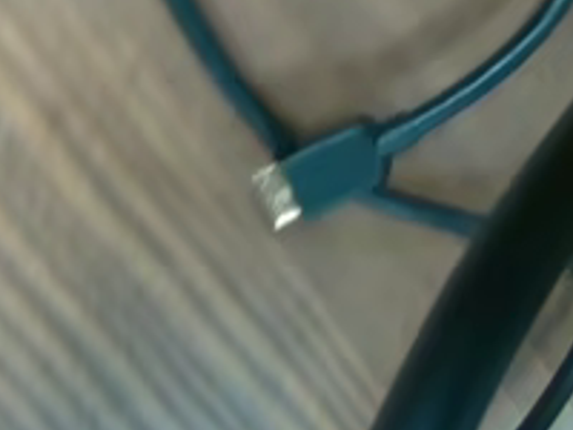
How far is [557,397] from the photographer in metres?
0.245

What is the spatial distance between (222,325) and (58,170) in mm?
52

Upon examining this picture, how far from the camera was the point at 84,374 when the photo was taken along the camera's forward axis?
0.692 feet

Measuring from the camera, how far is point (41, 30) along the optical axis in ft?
0.590

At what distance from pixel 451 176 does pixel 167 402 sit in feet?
0.278

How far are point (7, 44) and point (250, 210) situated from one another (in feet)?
0.199

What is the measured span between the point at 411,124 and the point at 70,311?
0.085 m

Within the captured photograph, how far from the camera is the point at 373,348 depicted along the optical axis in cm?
22.8

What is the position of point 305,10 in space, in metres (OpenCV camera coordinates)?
(0.004, -0.042, 0.190)

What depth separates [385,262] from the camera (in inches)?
8.61

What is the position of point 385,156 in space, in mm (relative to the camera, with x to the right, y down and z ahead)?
(22, -13, 206)

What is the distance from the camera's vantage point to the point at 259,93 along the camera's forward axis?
0.639ft

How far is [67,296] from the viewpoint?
20.3 centimetres

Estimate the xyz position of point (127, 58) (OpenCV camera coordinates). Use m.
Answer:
(-0.031, -0.031, 0.186)

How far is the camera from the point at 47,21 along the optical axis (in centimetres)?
17.9

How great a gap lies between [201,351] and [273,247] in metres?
0.030

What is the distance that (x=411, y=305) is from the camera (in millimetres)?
226
